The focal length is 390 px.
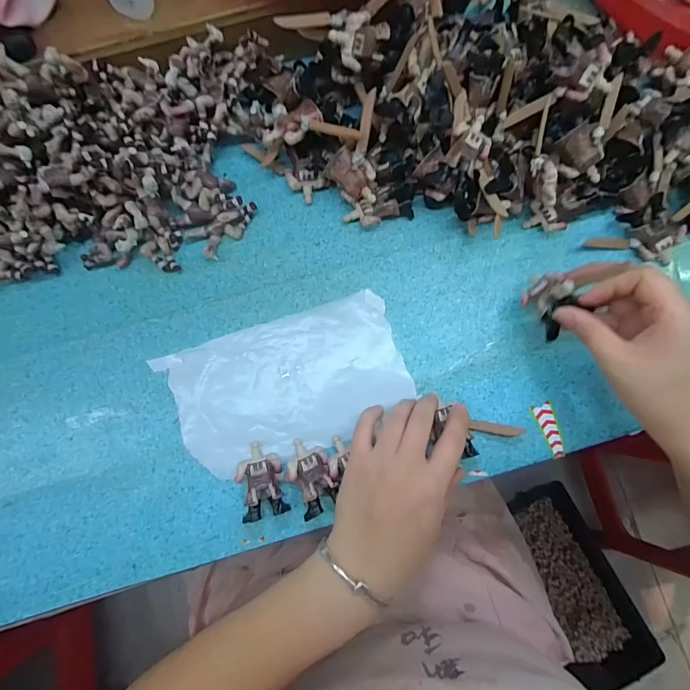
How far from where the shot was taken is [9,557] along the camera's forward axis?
31.5 centimetres

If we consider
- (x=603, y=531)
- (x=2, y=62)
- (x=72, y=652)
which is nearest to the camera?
(x=2, y=62)

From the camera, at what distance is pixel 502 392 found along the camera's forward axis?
34.3 centimetres

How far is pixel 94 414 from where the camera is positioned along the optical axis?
0.334m

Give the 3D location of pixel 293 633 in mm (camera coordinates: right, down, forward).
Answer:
(-35, 198, 270)

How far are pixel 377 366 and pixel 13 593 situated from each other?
0.343 m

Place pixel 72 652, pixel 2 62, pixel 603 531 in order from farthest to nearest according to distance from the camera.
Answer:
pixel 603 531 > pixel 72 652 > pixel 2 62

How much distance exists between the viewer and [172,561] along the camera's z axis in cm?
31.9

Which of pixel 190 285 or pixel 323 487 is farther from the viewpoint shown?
pixel 190 285

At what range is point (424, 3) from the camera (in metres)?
0.321

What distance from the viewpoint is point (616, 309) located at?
0.981 feet

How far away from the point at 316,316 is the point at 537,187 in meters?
0.212

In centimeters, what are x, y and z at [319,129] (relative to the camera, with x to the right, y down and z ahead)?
(-2.0, -17.4, 31.8)

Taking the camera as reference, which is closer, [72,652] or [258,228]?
[258,228]

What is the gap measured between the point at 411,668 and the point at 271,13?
52.9cm

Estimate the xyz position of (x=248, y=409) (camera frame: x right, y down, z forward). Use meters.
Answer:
(-0.083, 0.055, 0.337)

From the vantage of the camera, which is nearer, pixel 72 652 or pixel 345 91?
pixel 345 91

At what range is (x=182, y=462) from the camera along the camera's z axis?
1.086ft

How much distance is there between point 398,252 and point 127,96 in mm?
261

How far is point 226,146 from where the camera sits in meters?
0.374

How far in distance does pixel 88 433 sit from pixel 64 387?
0.046 metres

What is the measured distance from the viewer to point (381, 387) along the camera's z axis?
1.122 feet

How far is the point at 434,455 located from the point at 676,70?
1.324 ft
